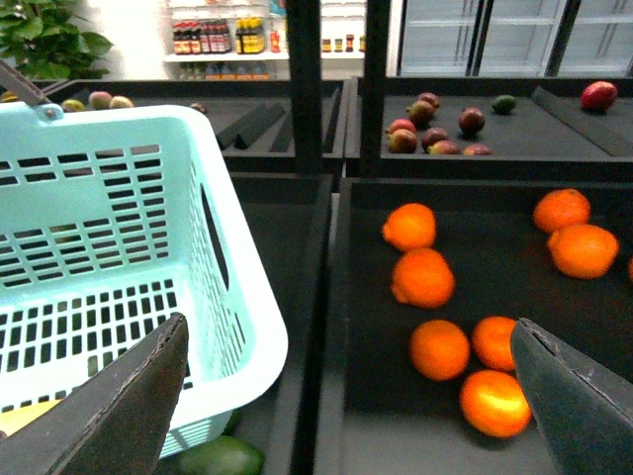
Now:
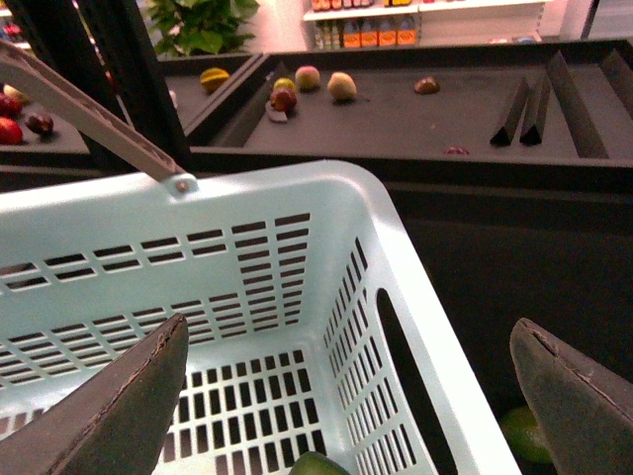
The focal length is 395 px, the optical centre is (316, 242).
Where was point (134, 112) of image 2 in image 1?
hidden
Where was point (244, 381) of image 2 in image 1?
[119, 303]
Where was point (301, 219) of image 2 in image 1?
[152, 149]
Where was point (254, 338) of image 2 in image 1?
[130, 270]
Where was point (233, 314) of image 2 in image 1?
[108, 241]
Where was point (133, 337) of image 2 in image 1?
[15, 261]
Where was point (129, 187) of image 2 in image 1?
[6, 110]
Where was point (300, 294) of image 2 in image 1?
[164, 225]
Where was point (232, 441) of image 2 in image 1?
[103, 345]
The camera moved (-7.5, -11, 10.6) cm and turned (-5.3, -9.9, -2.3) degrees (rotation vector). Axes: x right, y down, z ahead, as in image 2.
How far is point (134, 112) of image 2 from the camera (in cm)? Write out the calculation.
Match in image 1: hidden, so can't triangulate
Depth by eye ≈ 82.9 cm
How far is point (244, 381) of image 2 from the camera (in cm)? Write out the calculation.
Match in image 1: (119, 303)
Lens distortion: small
Corrected for the turn = (119, 303) rotated by (5.3, 9.9, 2.3) degrees = (198, 257)
Disparity in y = 257 − 381 = -124 px
Pixels from centre = 257 − 242 = 15 px
Depth = (focal length × move down − pixels from centre × move ahead) / disparity = (395 × (-11) − 15 × 10.6) / (-124) = (-4345 − 159) / (-124) = -4504 / (-124) = 36.3 cm
